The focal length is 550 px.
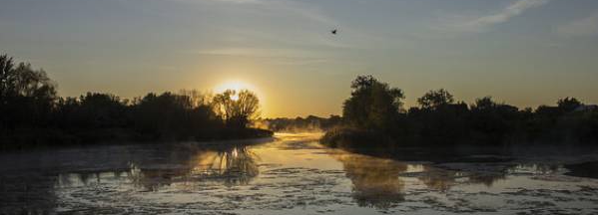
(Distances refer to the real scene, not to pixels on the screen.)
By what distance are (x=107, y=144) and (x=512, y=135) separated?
36986 millimetres

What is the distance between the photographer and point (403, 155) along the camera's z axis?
3353cm

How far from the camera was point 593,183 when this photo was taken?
17665mm

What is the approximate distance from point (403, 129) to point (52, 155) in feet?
93.8

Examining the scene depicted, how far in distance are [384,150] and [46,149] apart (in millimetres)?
24876

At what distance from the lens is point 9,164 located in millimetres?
25834

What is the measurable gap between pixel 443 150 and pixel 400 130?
9.08 metres

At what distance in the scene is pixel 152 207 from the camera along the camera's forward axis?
1351 centimetres

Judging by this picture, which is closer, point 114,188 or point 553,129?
point 114,188

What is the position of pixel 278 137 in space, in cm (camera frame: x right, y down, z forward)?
(-291, 422, 7572)

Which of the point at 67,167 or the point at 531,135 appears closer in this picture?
the point at 67,167

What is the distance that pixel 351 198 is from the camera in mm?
14885

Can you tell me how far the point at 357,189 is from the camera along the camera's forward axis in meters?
16.8

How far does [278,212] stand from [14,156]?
2497 centimetres

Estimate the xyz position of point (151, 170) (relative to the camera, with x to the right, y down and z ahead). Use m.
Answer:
(-6.48, 2.78, 23.84)

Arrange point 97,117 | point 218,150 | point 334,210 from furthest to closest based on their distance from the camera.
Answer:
point 97,117, point 218,150, point 334,210

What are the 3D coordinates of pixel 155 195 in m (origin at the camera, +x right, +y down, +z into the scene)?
(-4.15, 2.55, 15.69)

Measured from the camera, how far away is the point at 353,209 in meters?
13.1

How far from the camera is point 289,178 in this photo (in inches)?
795

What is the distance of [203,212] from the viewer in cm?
1276

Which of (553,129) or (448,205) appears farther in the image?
(553,129)

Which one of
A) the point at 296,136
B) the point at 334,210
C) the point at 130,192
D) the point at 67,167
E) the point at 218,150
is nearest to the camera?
the point at 334,210

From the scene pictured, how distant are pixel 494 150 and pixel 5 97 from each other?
3970cm
